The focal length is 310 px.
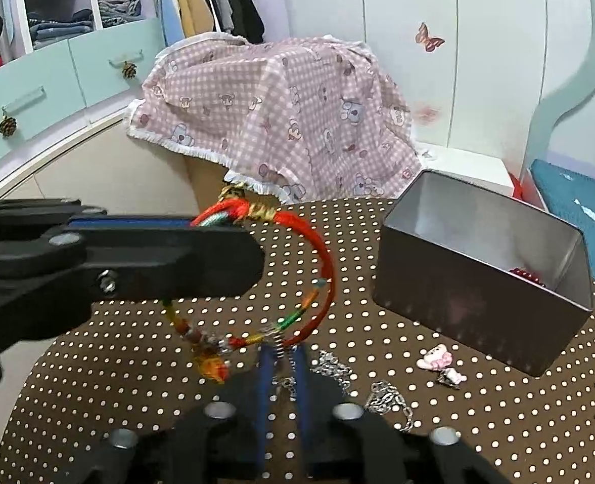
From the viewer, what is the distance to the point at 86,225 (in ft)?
0.199

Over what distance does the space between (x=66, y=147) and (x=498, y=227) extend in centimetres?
87.7

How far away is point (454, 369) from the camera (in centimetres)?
15.8

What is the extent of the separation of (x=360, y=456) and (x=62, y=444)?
20.6 cm

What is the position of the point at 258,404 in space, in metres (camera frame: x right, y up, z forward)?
(-0.011, -0.045, 0.078)

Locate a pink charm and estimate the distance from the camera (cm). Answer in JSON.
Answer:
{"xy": [435, 361], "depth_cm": 16.8}

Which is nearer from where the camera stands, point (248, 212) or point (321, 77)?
point (248, 212)

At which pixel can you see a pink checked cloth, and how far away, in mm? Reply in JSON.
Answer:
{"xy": [281, 111], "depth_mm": 697}

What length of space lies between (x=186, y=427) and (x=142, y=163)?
95.2cm

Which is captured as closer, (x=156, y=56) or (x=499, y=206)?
(x=499, y=206)

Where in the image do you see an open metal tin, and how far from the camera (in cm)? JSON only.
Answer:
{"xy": [483, 298], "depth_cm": 15.5}

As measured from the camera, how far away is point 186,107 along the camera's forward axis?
83.1 cm

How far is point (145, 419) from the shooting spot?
0.154m

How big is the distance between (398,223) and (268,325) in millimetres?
115

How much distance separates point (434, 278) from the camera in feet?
0.565

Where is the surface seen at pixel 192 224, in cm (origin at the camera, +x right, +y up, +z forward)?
(-2.7, 0.5, 7.8)

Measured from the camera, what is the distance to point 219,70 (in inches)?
28.50

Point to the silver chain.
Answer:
(283,381)

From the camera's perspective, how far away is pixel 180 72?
0.834m

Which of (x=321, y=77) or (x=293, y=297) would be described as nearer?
(x=293, y=297)

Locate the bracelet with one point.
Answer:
(325, 279)

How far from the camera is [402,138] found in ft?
3.629

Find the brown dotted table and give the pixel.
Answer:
[533,450]
